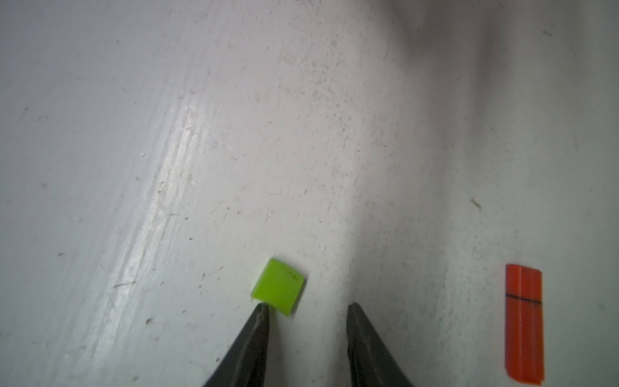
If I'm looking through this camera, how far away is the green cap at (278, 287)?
9.8 centimeters.

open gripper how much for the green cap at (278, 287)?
2.0 centimeters.

